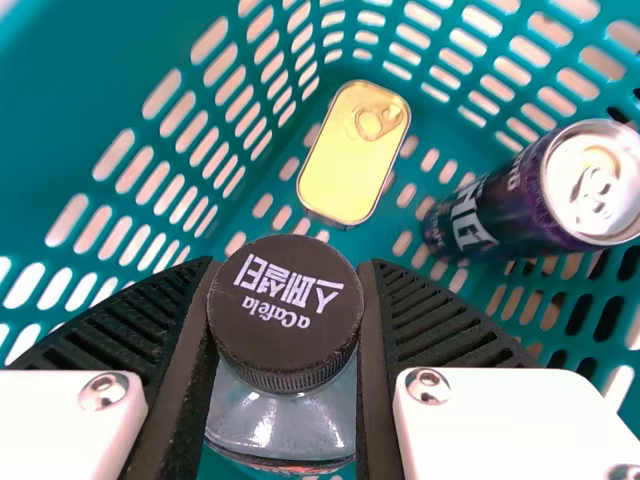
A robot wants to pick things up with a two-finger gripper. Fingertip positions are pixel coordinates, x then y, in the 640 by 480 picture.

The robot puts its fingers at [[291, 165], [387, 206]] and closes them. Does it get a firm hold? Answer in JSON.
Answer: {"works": true}

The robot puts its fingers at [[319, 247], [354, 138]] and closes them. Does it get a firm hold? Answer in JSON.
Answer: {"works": false, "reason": "finger_hits_object"}

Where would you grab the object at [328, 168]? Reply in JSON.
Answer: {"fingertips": [[302, 144], [396, 184]]}

